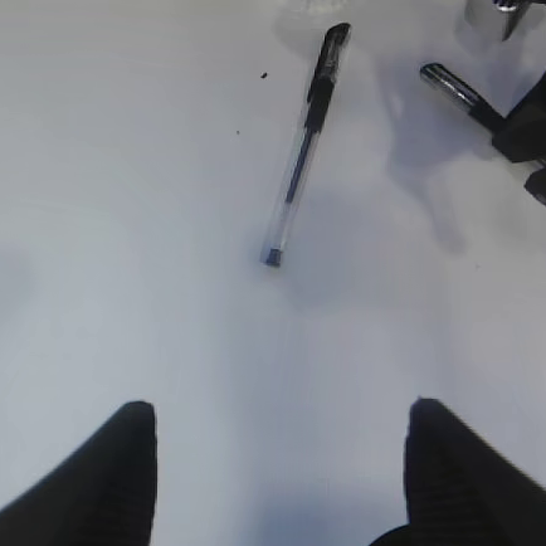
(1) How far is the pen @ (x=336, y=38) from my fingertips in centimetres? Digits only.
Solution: 29.9
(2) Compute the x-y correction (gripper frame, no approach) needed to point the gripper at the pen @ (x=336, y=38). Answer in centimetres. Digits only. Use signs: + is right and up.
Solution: (3.4, 7.5)
